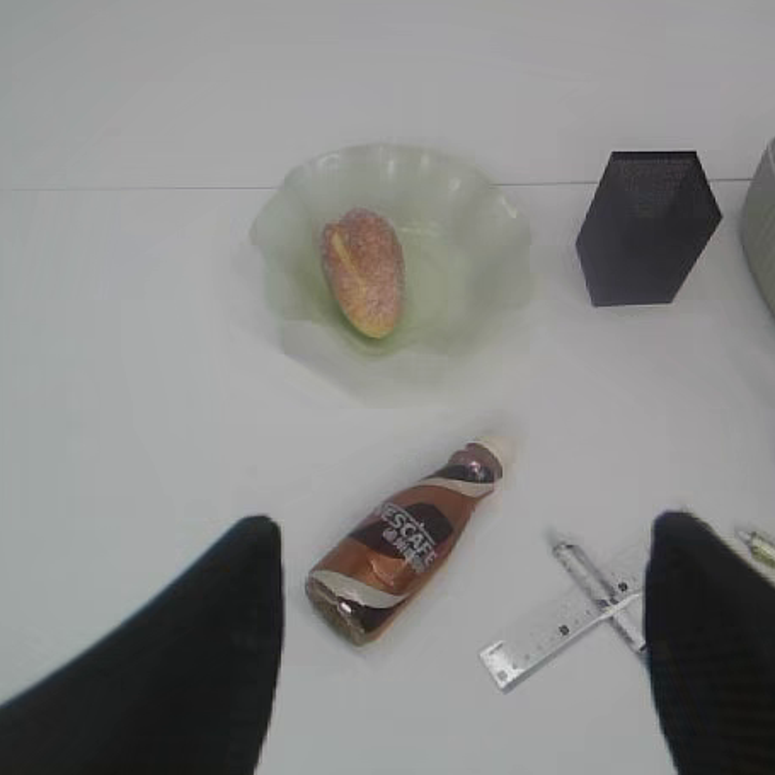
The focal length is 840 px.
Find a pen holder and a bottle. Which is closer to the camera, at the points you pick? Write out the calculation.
Pen holder: at (631, 210), depth ≈ 62.2 cm
Bottle: at (382, 564), depth ≈ 50.2 cm
Compare the depths: 50.2 < 62.2
Answer: bottle
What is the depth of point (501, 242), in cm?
68.1
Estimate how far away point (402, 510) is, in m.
0.53
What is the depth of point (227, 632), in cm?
9.4
